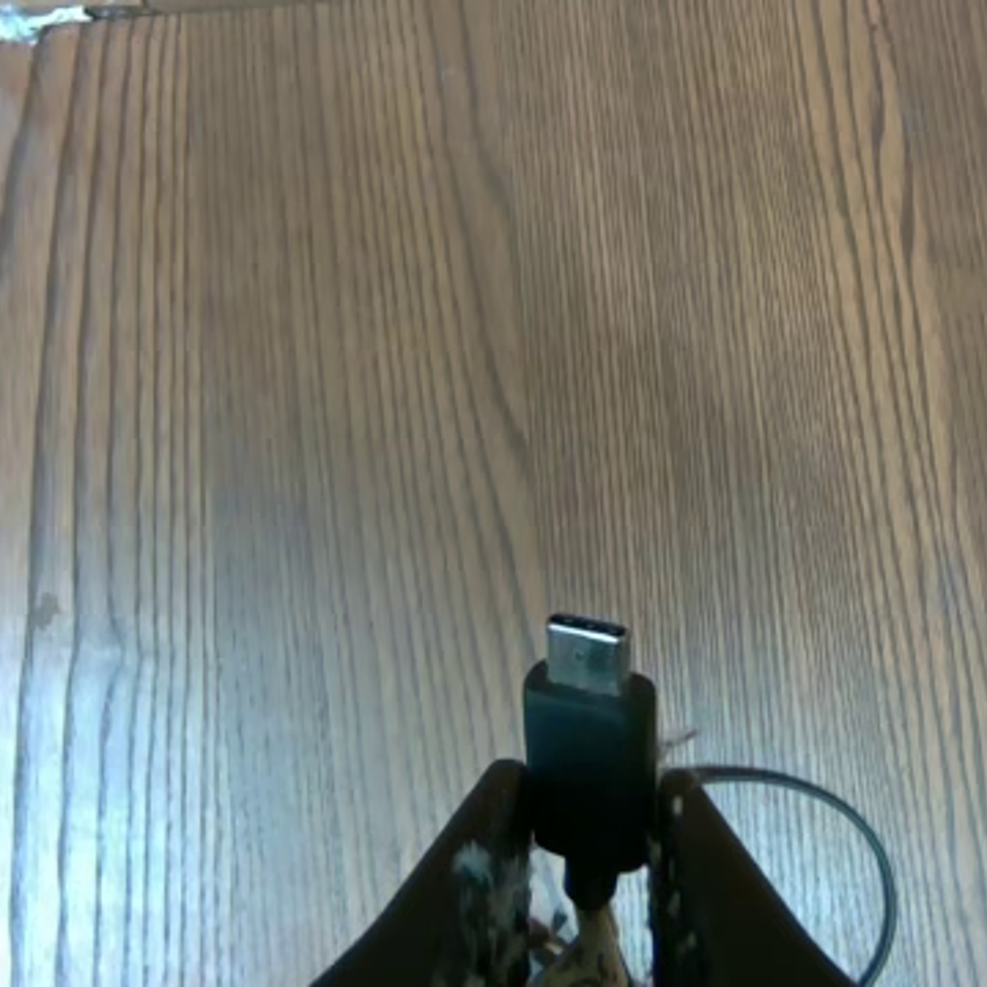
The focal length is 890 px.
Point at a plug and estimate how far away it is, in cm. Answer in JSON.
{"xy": [588, 697], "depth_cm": 9.0}
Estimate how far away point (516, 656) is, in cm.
32.8
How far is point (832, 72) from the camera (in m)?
0.362
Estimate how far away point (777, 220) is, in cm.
35.3
